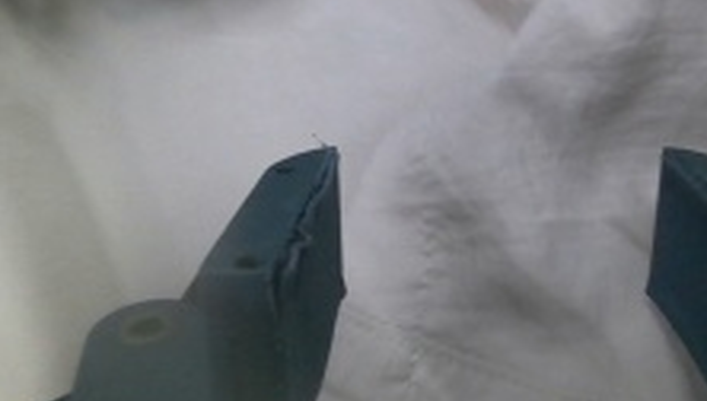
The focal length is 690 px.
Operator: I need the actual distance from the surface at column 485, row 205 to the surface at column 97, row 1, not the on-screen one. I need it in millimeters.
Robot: Around 145 millimeters.
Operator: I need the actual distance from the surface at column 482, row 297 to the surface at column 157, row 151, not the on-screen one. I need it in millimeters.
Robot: Around 97 millimeters.
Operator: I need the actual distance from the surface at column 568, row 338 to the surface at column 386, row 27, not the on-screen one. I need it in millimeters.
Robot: Around 99 millimeters.
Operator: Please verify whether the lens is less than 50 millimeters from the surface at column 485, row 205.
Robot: No.
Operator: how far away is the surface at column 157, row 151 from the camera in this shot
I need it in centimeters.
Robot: Around 17.7 centimeters.
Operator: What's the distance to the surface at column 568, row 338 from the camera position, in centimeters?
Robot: Around 10.2 centimeters.
